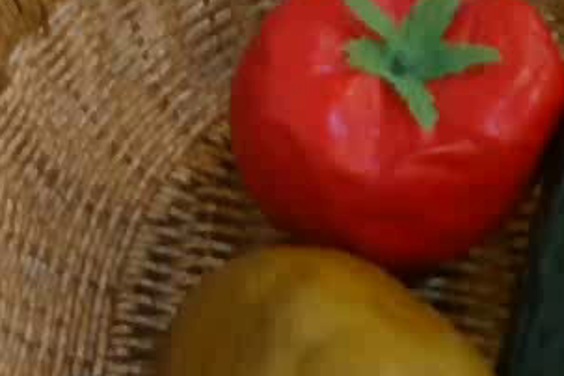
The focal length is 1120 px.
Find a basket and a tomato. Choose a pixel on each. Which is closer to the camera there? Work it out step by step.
Basket: at (56, 190), depth ≈ 30.3 cm
Tomato: at (404, 84), depth ≈ 25.0 cm
Compare the depths: 25.0 < 30.3
Closer to the camera: tomato
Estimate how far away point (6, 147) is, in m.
0.29
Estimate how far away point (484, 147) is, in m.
0.25
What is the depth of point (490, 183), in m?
0.25
